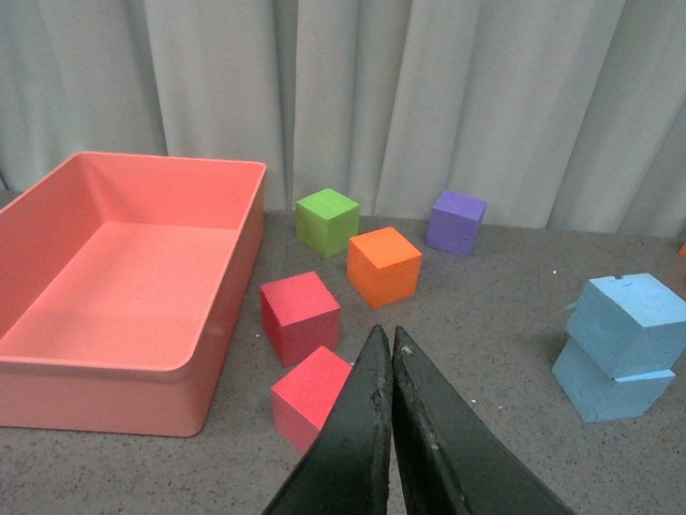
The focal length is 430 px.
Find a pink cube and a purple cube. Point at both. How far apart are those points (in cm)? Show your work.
Pink cube: at (301, 311), depth ≈ 39.4 cm
Purple cube: at (456, 214), depth ≈ 55.2 cm
Gap across the image ≈ 21.3 cm
Depth gap = 55.2 − 39.4 = 15.8 cm
Distance = √(gap across the image² + depth gap²) = √(21.3² + 15.8²) = 26.5 cm
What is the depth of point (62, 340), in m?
0.425
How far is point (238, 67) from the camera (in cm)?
53.9
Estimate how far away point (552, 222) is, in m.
0.668
